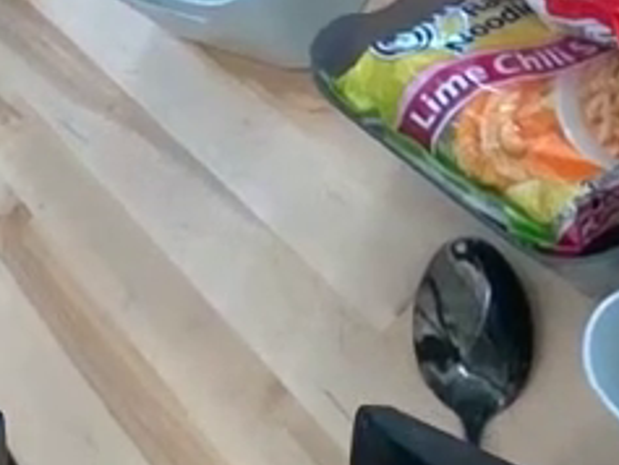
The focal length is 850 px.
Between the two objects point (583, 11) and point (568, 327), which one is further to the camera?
point (568, 327)

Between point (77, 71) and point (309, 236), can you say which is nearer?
point (309, 236)

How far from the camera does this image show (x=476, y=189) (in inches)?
11.61

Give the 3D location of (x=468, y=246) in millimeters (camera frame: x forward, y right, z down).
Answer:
(339, 57, 6)

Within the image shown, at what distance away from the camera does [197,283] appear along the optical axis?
0.422 m

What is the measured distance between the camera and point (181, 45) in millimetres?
473

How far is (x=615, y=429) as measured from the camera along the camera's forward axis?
32.8 centimetres

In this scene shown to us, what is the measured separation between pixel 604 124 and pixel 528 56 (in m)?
0.035

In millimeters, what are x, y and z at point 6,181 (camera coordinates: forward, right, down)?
(506, -187, -33)

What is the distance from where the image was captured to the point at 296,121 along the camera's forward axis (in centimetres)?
42.6

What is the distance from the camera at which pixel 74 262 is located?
46.1 cm

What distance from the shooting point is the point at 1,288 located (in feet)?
1.579

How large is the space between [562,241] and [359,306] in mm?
122

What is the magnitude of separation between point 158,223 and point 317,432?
5.62 inches

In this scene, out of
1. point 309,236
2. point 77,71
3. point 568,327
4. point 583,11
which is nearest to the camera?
point 583,11

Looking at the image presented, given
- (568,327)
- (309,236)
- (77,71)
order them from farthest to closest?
(77,71), (309,236), (568,327)

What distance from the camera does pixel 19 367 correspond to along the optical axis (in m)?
0.457

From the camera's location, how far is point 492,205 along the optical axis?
0.958 ft

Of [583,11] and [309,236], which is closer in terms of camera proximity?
[583,11]

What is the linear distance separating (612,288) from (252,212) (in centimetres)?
16.1

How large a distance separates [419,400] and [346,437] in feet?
0.113

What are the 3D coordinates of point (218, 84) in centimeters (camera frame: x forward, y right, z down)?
(45.4, -4.9, -7.7)

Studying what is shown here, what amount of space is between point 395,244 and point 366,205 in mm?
24
